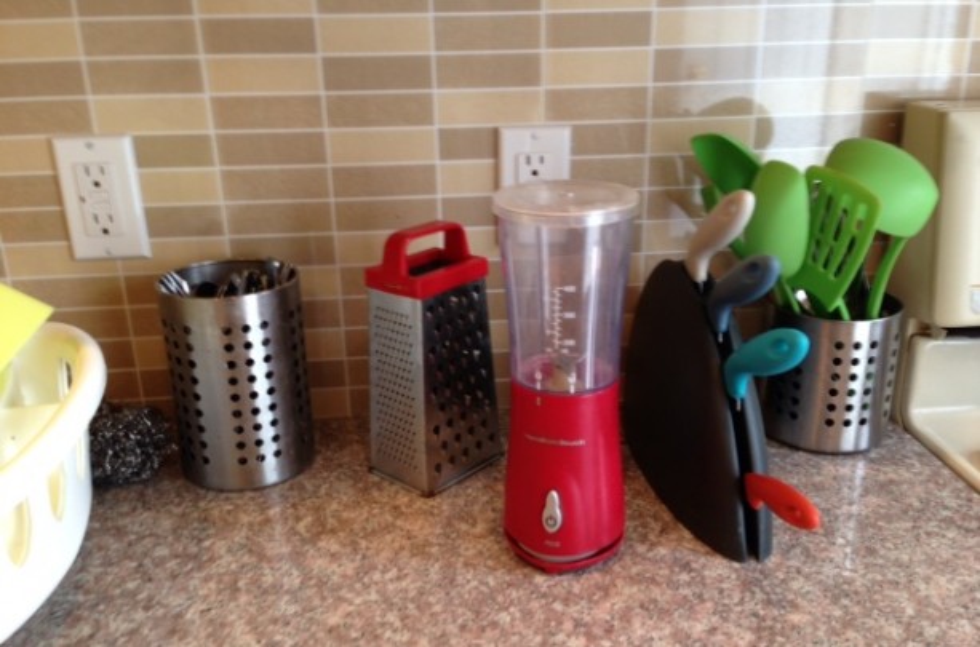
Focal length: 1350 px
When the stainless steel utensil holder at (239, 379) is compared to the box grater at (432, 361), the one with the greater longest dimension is the box grater.
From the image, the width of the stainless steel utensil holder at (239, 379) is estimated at 12 cm.
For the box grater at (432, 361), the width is 11 cm.
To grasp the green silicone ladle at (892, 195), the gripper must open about 10 cm.
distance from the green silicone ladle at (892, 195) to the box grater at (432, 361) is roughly 45 cm
